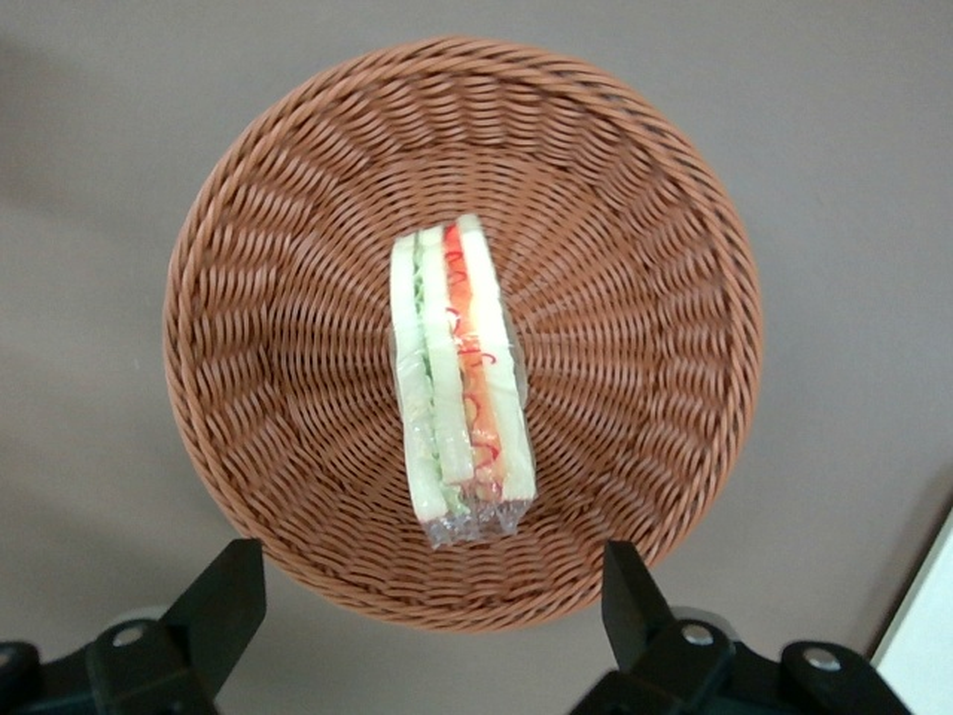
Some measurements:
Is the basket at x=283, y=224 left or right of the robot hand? It's left for the basket at x=283, y=224.
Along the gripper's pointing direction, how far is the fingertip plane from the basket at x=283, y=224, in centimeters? 15.8 centimeters ahead.
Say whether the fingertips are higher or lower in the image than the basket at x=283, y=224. In the image, the fingertips appear lower than the basket at x=283, y=224.
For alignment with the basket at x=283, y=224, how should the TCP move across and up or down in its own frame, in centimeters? It's 9.0 centimeters left and 10.2 centimeters up.
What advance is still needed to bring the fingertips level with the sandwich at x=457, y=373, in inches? About 3.2 inches along the axis.
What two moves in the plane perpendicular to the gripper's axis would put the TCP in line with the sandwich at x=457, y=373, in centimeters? Go 0.3 centimeters right and 3.6 centimeters up.
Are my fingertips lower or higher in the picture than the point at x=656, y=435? The fingertips are lower in the picture.
